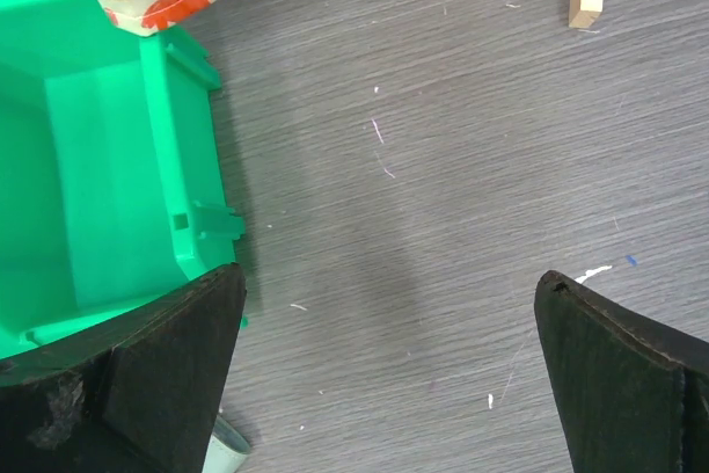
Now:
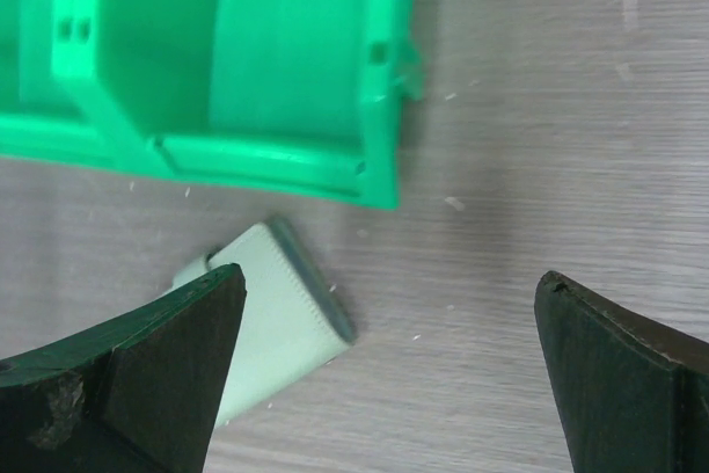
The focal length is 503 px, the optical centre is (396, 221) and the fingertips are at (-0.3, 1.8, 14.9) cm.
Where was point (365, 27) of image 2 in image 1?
[167, 205]
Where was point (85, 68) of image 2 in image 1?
out of view
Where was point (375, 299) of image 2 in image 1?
[258, 407]
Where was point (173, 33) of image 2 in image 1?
[26, 243]
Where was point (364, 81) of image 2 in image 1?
[175, 244]
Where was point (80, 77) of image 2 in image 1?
out of view
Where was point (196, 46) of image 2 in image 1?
[51, 249]
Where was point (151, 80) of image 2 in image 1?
[13, 286]
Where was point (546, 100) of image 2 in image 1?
[342, 208]
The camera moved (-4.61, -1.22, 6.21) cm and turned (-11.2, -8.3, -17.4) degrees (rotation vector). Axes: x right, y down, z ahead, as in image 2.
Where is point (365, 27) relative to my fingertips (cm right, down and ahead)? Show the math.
Match in image 1: (167, 205)
Lens distortion: small
Corrected for the turn = (167, 205) rotated by (11.2, 8.3, 17.4) degrees = (272, 53)
Shift in x = 272 - 365 = -93 px
Pixels from centre = 272 - 396 = -124 px
Depth = (focal length × move right - pixels from centre × move ahead) / shift = (503 × (-4.61) - (-124) × 6.21) / (-93) = (-2318.83 - (-770.04)) / (-93) = -1548.79 / (-93) = 16.7 cm
Right of the camera = (x - centre x) × depth / focal length = (365 - 396) × 16.7 / 503 = -1.0 cm
Down from the camera = (y - centre y) × depth / focal length = (27 - 221) × 16.7 / 503 = -6.4 cm
Offset = (right, down, depth) - fingertips = (-1.0, -6.4, 16.7) - (-0.3, 1.8, 14.9) = (-0.7, -8.2, 1.8) cm
Is that point where the fingertips would close? no
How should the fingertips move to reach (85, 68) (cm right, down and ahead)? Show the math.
Match in image 1: out of view, so can't triangulate
Depth by eye ≈ 18.2 cm
Right of the camera ≈ -11.4 cm
Down from the camera ≈ -5.6 cm
Offset = (right, down, depth) - fingertips = (-11.4, -5.6, 18.2) - (-0.3, 1.8, 14.9) = (-11.1, -7.4, 3.3) cm
Is that point where the fingertips would close? no
